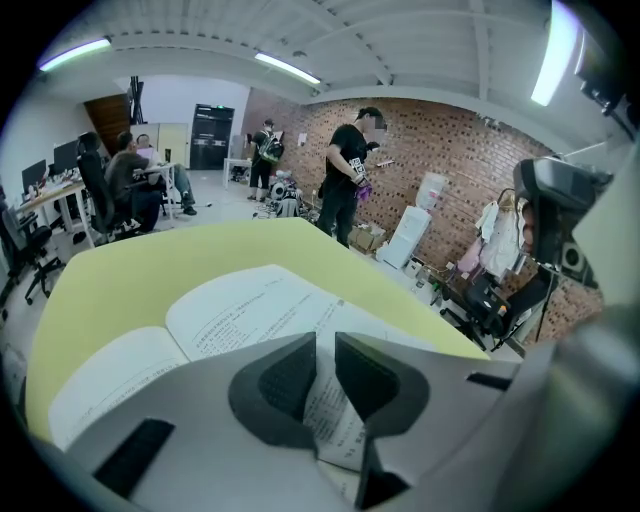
Question: Camera distance of the spot at (385, 206) in m?
Answer: 2.18 m

Question: What's the z-distance of the spot at (457, 234) from the camera in m?
Answer: 1.57 m

Question: What depth does the camera see the spot at (460, 290) at in m?
Answer: 1.59 m

Question: What's the z-distance of the spot at (313, 163) from the camera in m?
Answer: 2.99 m

